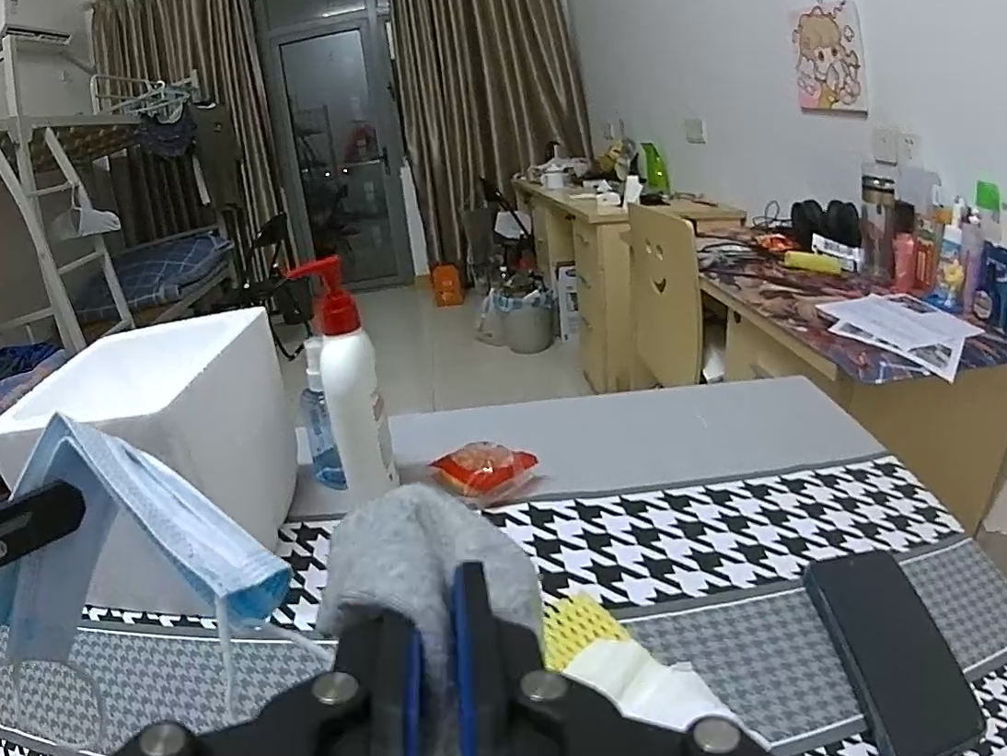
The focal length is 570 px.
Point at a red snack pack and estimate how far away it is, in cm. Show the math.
Position in the image: (472, 471)
Opposite edges: (432, 464), (527, 476)
Apparent span = √((527 - 432)² + (476 - 464)²) = 96 px
Actual span ≈ 7.9 cm
Depth = focal length × actual span / apparent span = 570 × 7.9 / 96 = 46.9 cm
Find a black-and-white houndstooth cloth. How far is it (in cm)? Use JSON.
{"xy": [688, 541], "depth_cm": 36.2}
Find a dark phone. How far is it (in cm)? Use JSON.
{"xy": [892, 666], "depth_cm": 21.7}
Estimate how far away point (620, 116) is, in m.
2.636
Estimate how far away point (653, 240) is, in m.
1.087
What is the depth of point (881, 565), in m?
0.280
